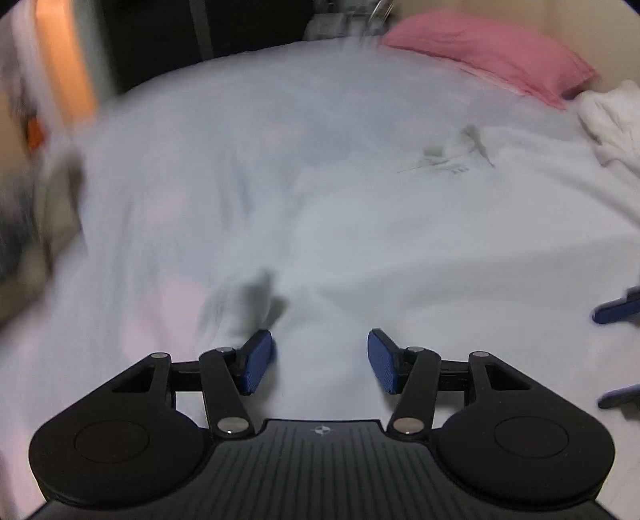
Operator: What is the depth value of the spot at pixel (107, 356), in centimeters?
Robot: Roughly 17.1 cm.
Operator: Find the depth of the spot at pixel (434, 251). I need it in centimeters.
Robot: Roughly 22.5 cm.
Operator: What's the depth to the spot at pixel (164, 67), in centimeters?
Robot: Roughly 156.2 cm.
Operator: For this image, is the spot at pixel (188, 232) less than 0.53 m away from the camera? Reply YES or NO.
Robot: YES.
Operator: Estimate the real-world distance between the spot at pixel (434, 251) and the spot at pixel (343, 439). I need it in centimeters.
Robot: Roughly 19.5 cm.
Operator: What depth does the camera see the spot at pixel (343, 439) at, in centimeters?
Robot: Roughly 5.7 cm.
